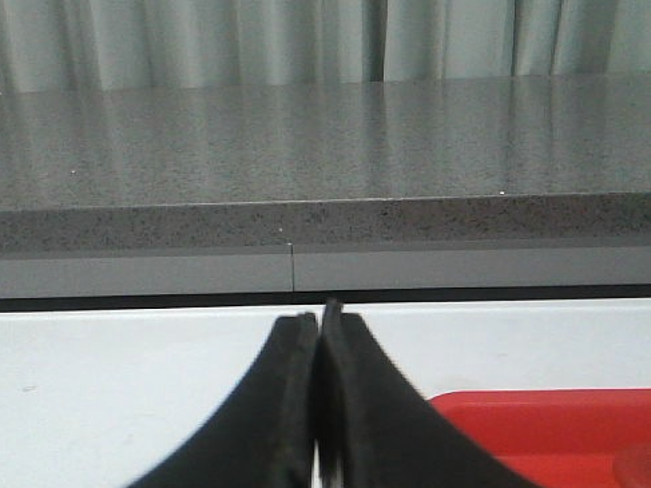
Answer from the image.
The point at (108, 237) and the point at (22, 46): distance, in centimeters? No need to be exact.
71 cm.
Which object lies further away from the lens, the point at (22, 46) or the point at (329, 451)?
The point at (22, 46).
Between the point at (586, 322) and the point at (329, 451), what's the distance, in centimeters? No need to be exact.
48 cm.
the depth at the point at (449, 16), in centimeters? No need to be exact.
108 cm.
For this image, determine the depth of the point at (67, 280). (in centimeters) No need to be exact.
58 cm.
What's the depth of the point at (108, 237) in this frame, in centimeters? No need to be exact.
56 cm.
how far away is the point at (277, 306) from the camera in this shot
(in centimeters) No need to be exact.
58 cm.
